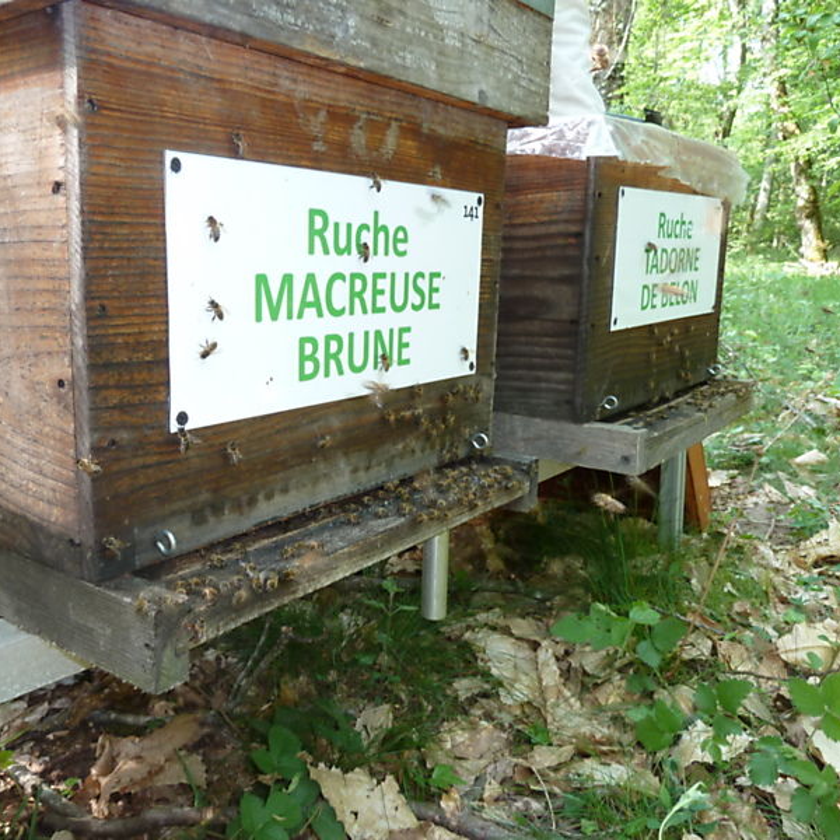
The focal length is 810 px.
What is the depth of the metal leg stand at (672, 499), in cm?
123.8
